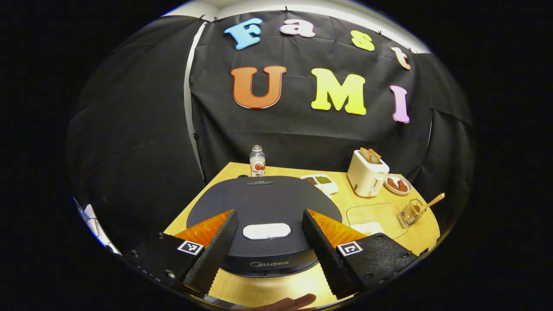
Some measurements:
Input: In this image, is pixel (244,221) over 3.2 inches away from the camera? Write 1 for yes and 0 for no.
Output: 1
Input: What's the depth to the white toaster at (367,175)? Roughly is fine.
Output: Around 45 centimetres.
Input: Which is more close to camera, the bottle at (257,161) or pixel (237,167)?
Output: The bottle at (257,161), by the look of it.
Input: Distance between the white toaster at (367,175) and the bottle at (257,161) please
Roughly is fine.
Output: Just about 44 centimetres.
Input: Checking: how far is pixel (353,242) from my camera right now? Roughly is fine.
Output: The camera is 7 centimetres from pixel (353,242).
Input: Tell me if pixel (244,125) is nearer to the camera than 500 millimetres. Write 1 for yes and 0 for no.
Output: 0
